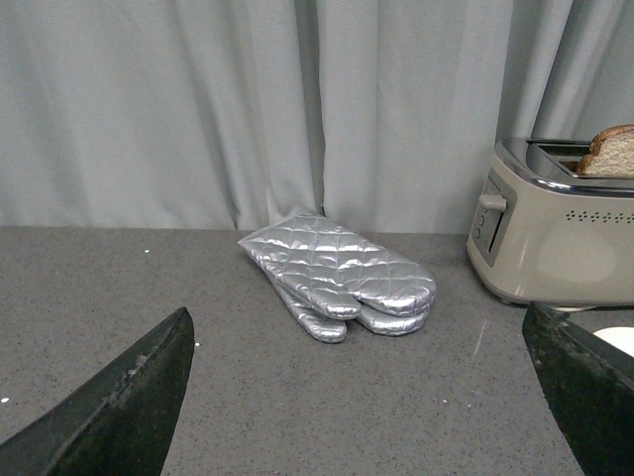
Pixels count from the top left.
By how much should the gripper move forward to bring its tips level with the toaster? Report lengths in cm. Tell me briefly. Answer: It's 32.4 centimetres.
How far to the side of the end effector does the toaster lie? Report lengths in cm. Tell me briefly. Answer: 26.6 centimetres to the right.
